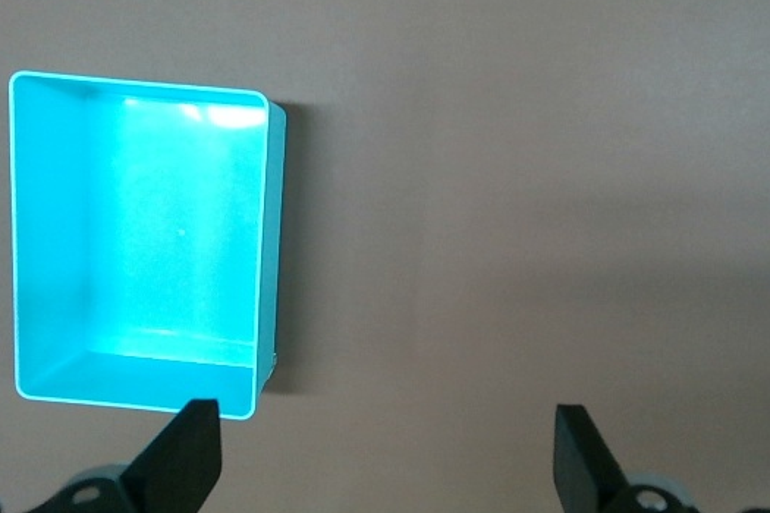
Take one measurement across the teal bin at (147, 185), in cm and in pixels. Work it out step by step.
Physical span ≈ 24.9 cm
Edge pixels: (14, 240), (277, 251)
Span in pixels = √((277 - 14)² + (251 - 240)²) = 263 px
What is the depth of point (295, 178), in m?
0.63
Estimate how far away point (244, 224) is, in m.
0.64
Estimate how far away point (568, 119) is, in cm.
61.4
